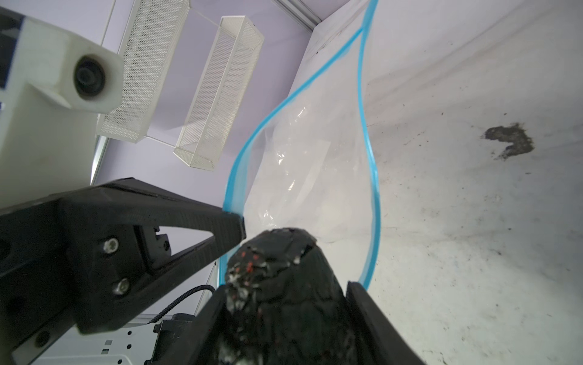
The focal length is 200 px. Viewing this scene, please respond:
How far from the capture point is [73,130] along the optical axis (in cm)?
10.8

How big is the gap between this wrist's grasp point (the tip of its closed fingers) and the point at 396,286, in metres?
0.149

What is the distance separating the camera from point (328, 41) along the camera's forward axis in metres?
0.488

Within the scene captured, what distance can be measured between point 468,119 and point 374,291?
176 mm

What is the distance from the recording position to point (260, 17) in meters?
0.581

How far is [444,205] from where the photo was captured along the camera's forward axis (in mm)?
179

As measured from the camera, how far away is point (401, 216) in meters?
0.208

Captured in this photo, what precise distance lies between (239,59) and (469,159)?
0.440 m

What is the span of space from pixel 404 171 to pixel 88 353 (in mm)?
488

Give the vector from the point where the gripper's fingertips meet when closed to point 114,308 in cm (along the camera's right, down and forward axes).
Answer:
(-8.4, 1.1, 0.6)

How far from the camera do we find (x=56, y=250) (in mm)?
91

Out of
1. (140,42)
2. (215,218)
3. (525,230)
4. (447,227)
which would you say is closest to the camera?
(215,218)

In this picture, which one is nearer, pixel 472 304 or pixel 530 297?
pixel 530 297

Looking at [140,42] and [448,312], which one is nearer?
[448,312]

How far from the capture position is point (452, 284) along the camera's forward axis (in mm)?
158

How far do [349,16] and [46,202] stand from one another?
1.755 ft

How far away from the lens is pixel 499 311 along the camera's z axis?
0.133m

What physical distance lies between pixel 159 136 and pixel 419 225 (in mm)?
603

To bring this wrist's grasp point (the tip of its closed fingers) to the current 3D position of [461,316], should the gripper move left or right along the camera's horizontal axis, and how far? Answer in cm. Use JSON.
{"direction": "right", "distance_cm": 12.7}

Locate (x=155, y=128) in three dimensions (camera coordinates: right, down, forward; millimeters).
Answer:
(-349, -118, 538)

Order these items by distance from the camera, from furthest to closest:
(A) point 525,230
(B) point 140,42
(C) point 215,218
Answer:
1. (B) point 140,42
2. (A) point 525,230
3. (C) point 215,218

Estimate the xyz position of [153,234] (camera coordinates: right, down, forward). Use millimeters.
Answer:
(-83, 34, 127)

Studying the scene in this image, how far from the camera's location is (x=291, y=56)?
24.88 inches

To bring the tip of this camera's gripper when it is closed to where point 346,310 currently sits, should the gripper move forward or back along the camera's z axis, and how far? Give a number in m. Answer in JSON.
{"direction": "back", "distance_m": 0.023}

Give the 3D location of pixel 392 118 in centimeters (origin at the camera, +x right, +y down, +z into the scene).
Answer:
(13.1, -6.8, 25.6)

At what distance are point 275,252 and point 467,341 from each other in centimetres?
16.8

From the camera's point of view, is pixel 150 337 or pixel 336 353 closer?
pixel 336 353
